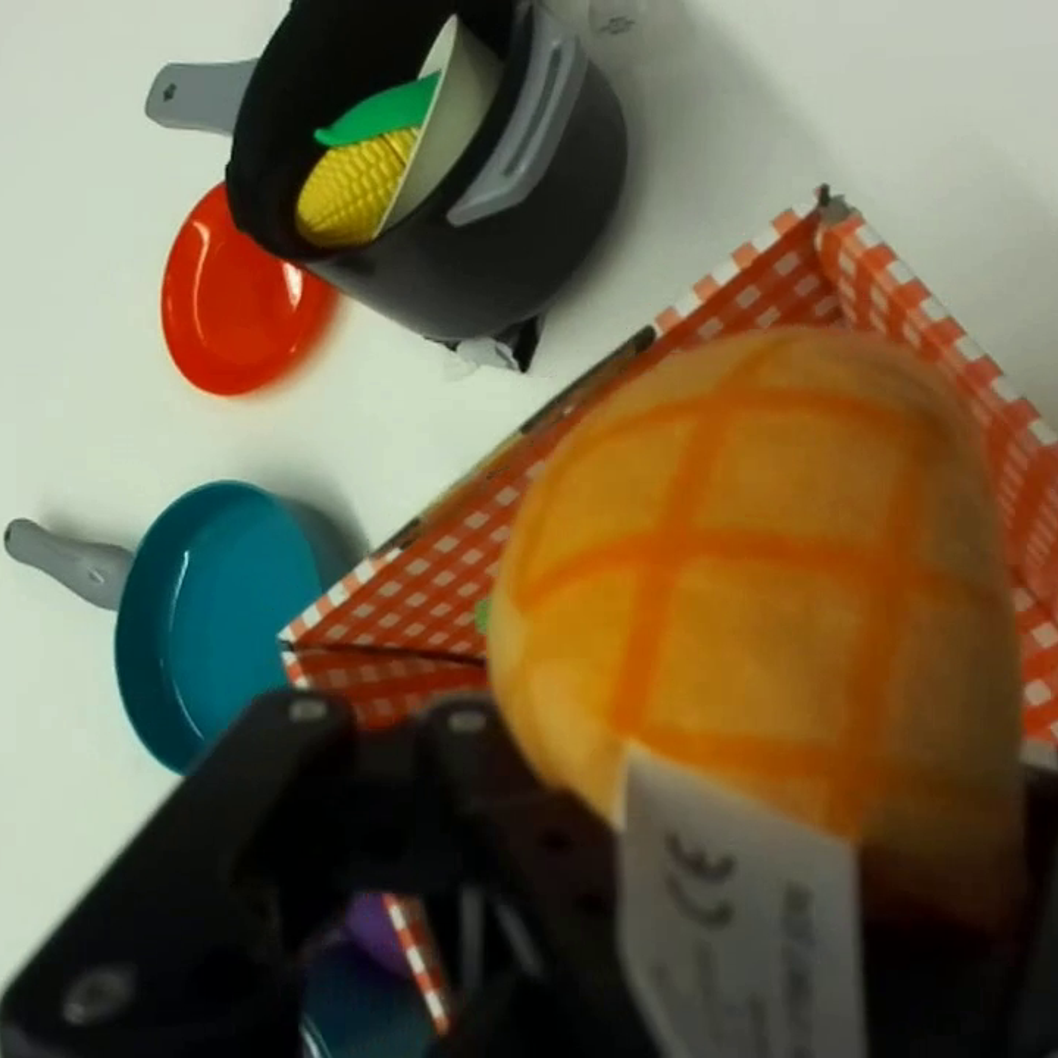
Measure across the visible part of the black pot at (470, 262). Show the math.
Real size: about 13.3 cm
Opposite edges: (264, 51), (599, 235)
Size in the image = sqrt((599 - 264)^2 + (235 - 51)^2) = 382 px
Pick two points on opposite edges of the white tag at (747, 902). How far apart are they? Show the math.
Real size: about 2.0 cm
Opposite edges: (620, 902), (855, 902)
Size in the image = 855 - 620 = 235 px
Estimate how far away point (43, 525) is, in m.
0.552
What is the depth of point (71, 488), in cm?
54.2
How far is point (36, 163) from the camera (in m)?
0.592
